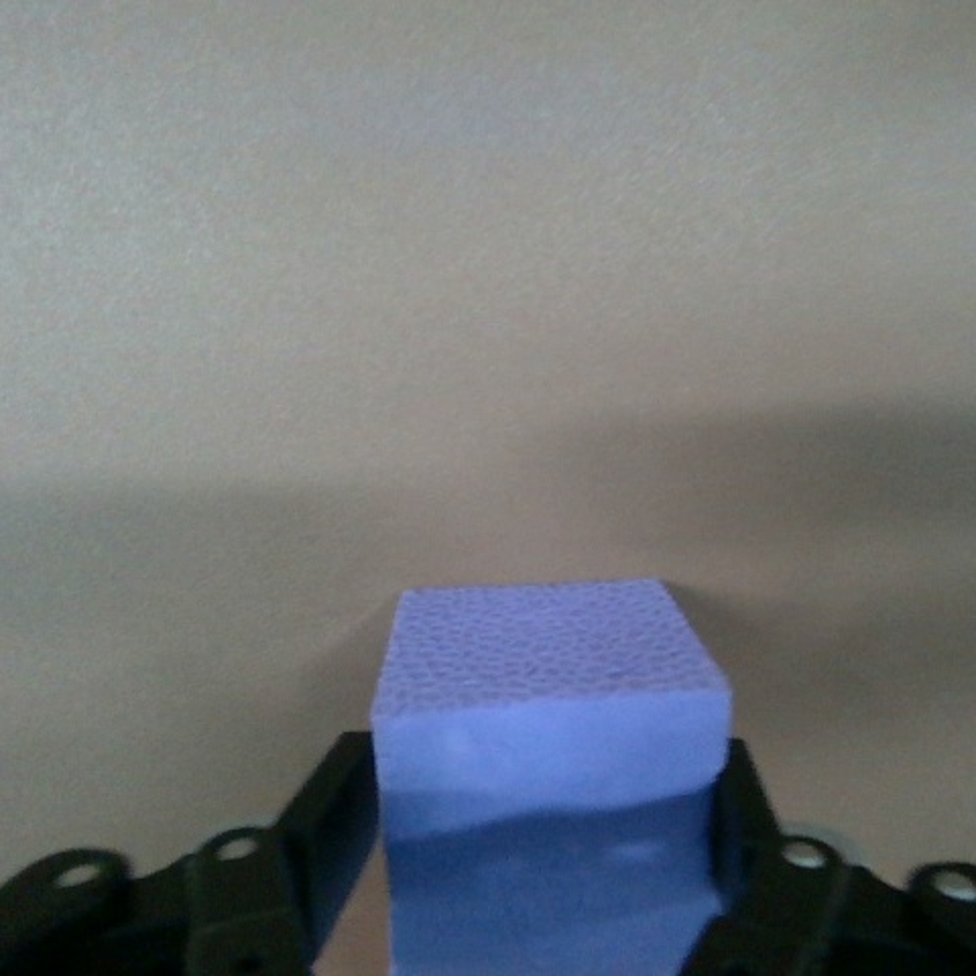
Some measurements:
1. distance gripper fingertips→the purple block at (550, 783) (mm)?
~41 millimeters.
